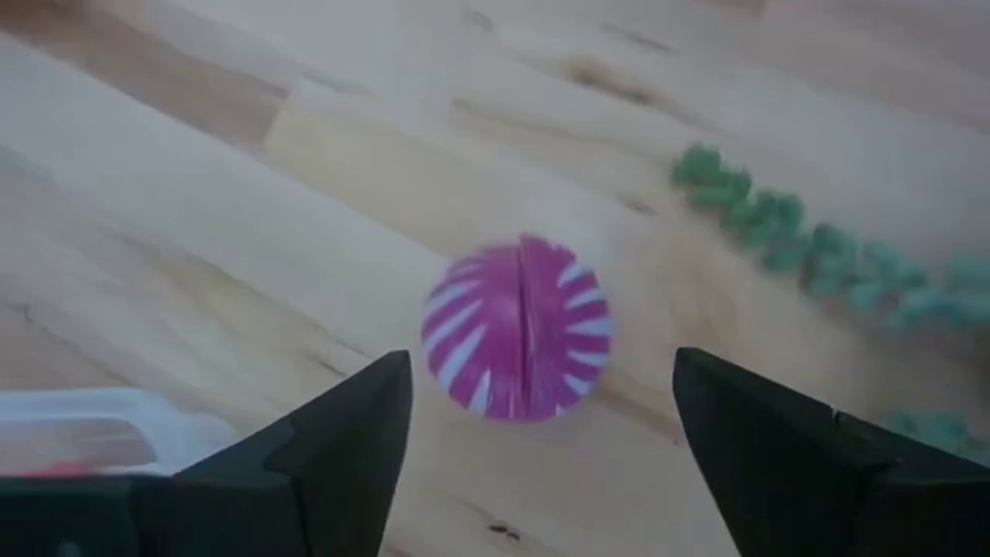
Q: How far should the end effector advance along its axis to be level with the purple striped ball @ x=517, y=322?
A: approximately 0.8 in
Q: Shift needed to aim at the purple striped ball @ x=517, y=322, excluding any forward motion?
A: left: 0.2 in, up: 0.0 in
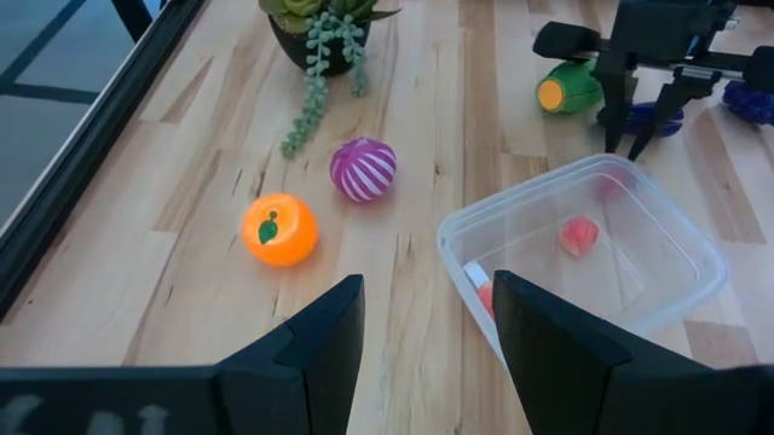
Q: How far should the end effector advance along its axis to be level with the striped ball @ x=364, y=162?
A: approximately 8.0 in
